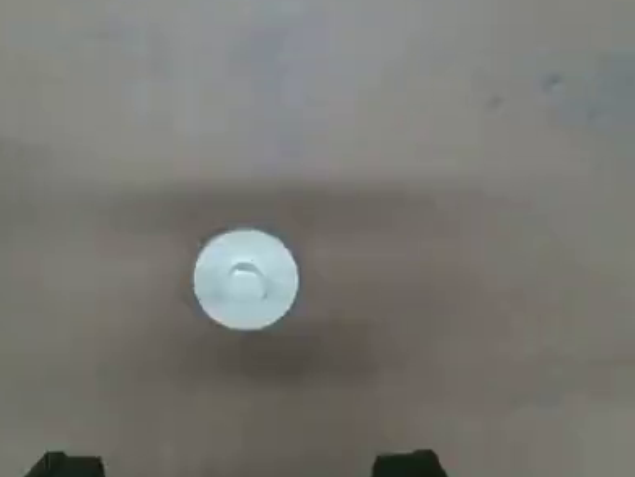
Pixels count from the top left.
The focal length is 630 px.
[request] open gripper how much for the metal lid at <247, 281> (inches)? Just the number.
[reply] 2.4
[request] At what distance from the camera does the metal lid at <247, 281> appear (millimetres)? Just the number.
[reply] 362
